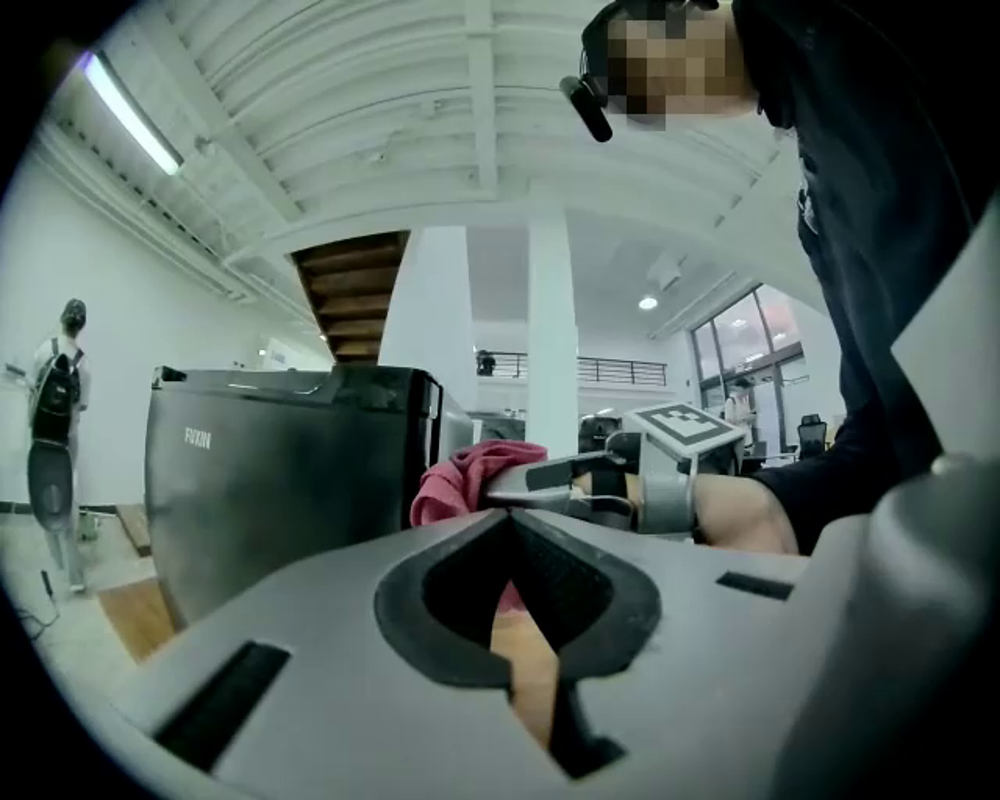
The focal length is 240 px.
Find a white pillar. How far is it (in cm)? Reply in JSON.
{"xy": [553, 400], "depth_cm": 101.5}
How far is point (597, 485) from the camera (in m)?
0.133
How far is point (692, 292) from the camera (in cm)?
487.8
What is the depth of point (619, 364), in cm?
700.5
